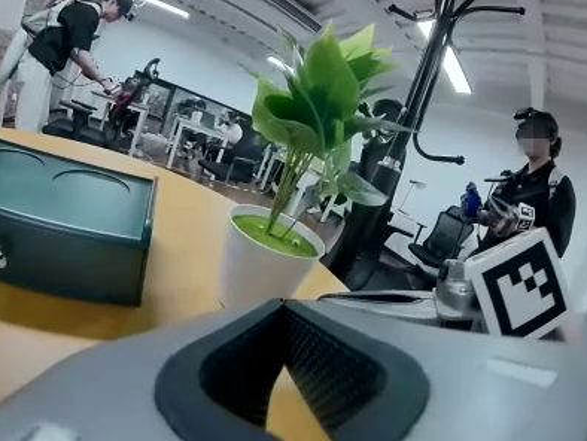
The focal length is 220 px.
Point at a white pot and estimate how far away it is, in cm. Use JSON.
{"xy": [270, 257], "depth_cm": 18.0}
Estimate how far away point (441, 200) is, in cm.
288.1
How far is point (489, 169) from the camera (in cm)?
239.5
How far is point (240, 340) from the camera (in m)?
0.077
